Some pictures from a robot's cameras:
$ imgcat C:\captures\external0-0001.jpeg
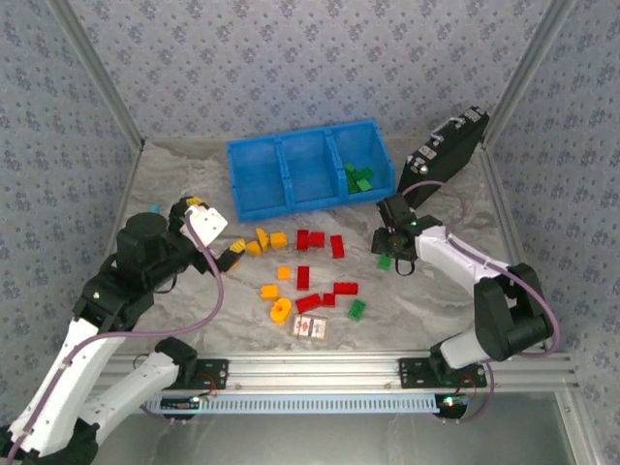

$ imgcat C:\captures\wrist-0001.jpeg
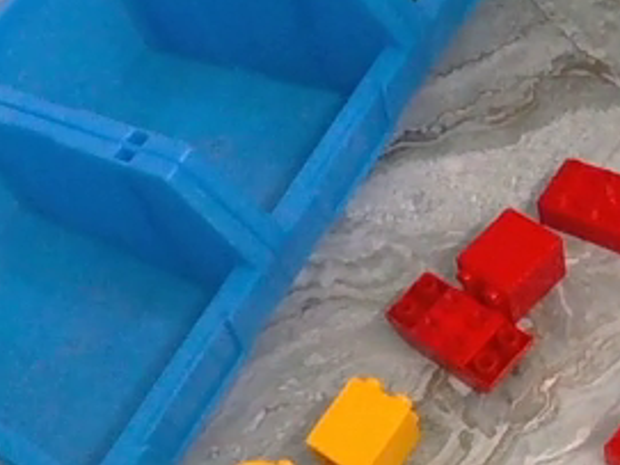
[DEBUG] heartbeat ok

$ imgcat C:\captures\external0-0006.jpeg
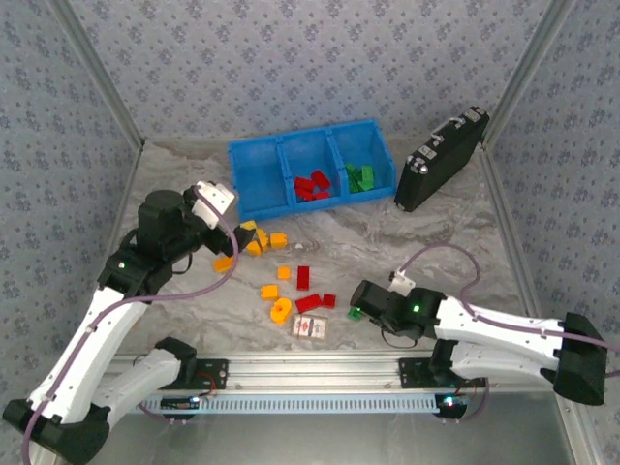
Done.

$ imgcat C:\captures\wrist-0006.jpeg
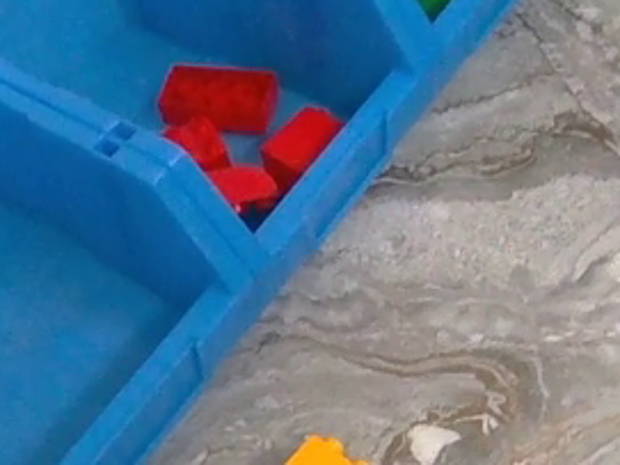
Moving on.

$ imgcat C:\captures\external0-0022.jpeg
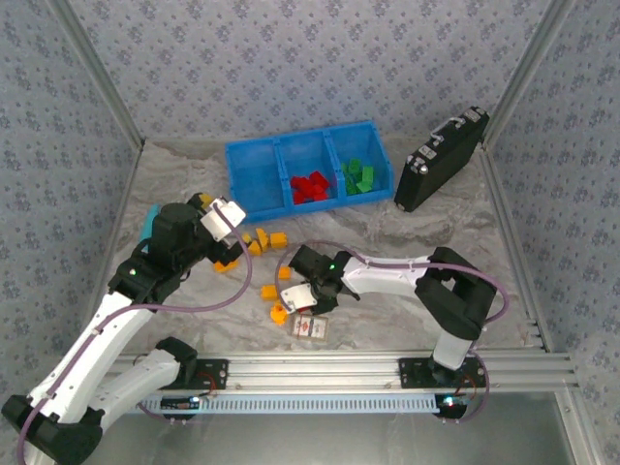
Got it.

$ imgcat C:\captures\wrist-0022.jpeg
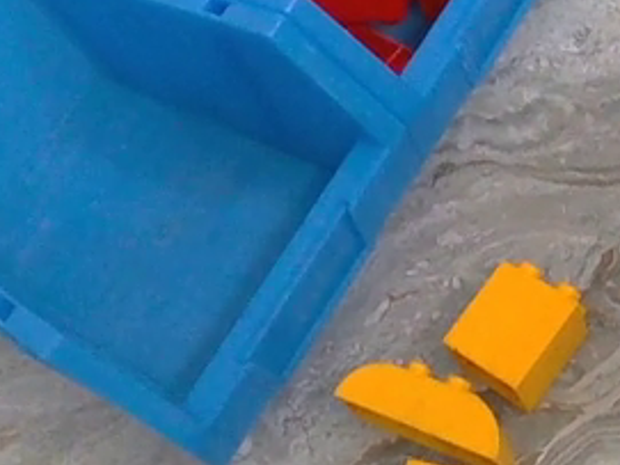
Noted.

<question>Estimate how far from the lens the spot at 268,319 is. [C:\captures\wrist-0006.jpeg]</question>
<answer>45.7 centimeters.</answer>
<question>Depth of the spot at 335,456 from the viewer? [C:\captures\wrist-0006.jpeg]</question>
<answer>37.9 centimeters.</answer>
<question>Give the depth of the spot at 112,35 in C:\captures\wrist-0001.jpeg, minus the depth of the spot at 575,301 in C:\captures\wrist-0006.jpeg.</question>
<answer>16.2 centimeters.</answer>
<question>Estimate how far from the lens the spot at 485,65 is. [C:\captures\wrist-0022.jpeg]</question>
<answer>39.6 centimeters.</answer>
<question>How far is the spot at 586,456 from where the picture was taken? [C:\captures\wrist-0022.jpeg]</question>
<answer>33.9 centimeters.</answer>
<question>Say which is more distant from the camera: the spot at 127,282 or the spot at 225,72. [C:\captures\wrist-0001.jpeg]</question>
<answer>The spot at 225,72.</answer>
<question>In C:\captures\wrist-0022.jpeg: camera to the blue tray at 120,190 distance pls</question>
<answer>47.0 centimeters.</answer>
